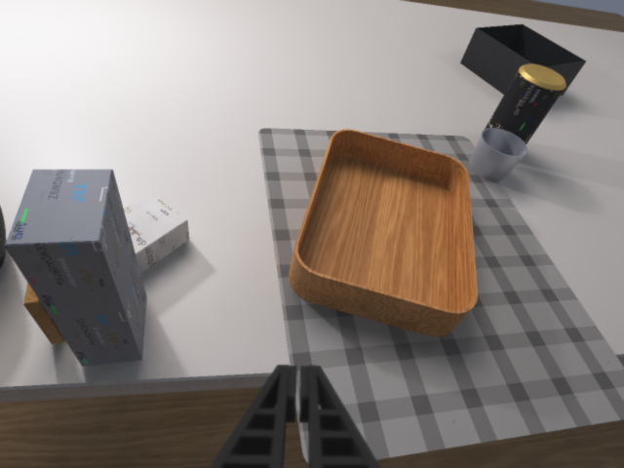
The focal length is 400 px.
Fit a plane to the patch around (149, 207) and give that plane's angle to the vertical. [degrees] 90 deg
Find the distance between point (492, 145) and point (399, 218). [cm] 22.5 cm
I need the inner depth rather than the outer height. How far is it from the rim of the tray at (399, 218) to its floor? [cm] 4.3 cm
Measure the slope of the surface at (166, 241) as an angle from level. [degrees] 89 deg
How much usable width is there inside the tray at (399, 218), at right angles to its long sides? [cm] 17.2 cm
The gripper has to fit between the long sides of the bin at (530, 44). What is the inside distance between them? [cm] 14.0 cm
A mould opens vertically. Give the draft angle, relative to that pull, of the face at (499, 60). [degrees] 0 deg
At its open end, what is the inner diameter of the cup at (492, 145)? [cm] 6.2 cm
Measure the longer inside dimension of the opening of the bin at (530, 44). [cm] 15.7 cm
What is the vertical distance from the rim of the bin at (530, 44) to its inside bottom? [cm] 6.9 cm
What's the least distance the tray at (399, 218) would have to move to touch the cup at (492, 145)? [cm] 6.3 cm
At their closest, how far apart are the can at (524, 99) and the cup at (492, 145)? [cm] 1.3 cm
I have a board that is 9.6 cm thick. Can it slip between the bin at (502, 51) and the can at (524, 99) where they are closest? yes
